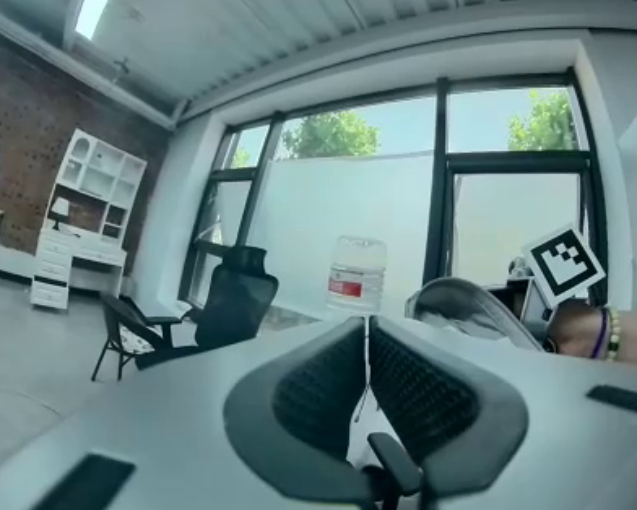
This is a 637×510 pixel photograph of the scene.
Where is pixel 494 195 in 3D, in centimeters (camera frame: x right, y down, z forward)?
(113.7, -34.6, 130.1)

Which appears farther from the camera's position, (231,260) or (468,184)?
(231,260)

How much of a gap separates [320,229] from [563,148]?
192.2 centimetres

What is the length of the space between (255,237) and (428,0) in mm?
2565

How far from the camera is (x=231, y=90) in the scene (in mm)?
2489

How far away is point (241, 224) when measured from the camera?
247.1 cm

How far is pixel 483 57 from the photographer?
3.566ft

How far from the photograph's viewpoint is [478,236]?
137.4 centimetres

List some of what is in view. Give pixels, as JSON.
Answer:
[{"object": "garment", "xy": [473, 307]}]

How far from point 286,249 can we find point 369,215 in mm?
841

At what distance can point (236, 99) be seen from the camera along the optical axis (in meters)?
2.593

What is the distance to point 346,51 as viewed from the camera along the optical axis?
60.41 inches

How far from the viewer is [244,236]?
245.2 centimetres

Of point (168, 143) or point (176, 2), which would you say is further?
point (168, 143)

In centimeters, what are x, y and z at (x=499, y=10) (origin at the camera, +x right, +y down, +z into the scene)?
(114.5, -157.3, 81.5)

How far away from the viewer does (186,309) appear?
2870 mm

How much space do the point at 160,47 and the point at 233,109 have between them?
46.20 inches

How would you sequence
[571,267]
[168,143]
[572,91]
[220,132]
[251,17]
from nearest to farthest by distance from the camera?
[571,267]
[572,91]
[251,17]
[220,132]
[168,143]
